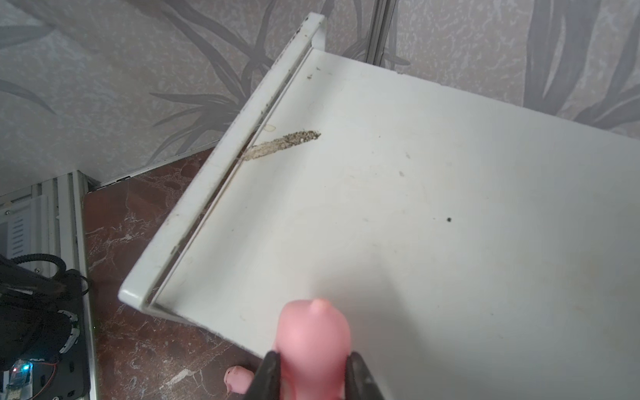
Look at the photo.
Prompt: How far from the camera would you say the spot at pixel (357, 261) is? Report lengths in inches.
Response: 5.2

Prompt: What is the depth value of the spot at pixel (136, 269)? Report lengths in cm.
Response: 10.2

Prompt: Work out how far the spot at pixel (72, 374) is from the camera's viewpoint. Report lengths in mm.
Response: 366

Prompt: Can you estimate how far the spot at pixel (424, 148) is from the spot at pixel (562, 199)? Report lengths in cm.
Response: 7.9

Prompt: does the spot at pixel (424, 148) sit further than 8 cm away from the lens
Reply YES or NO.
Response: YES

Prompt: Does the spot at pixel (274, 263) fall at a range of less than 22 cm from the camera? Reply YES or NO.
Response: YES

